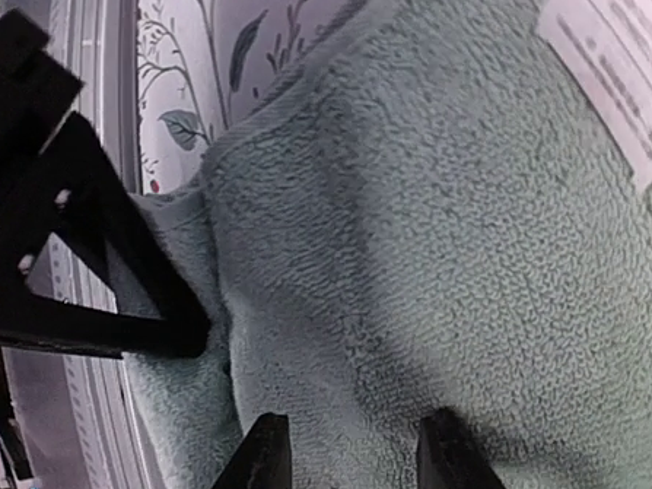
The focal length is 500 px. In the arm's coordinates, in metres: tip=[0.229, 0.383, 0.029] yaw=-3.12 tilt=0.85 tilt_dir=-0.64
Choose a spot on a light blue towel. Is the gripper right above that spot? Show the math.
Light blue towel: pixel (422, 235)
Spot straight below the gripper: (400, 407)
Gap right in the picture ≈ 0.006 m
Gap up in the picture ≈ 0.040 m
Picture right, in the arm's axes = (cos(yaw), sin(yaw)) = (cos(-3.12), sin(-3.12)) = (-1.000, -0.022)
Picture up, in the arm's axes = (-sin(yaw), cos(yaw)) = (0.022, -1.000)
Move = gap right × picture right + gap up × picture up = 0.006 × (-1.000, -0.022) + 0.040 × (0.022, -1.000) = (-0.005, -0.040) m
Target = tip + move = (0.229, 0.383) + (-0.005, -0.040) = (0.224, 0.343) m
Length of the move = √((-0.005)² + (-0.040)²) = 0.040 m
Lined up (within 0.02 m)? 0.040 ≥ 0.02, so no
